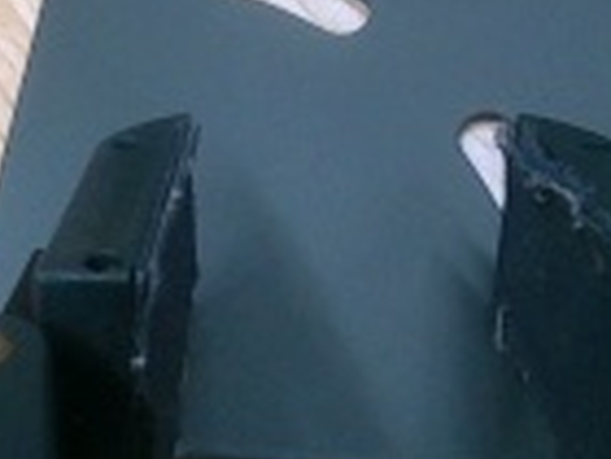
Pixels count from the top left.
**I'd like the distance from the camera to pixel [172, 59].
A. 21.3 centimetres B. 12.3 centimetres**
B.

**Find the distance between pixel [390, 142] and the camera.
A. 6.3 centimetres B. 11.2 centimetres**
B.

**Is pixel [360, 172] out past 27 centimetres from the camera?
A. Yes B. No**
B.

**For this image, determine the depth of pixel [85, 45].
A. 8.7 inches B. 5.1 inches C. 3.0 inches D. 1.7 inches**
B.

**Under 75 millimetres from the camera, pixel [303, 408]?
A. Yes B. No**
B.

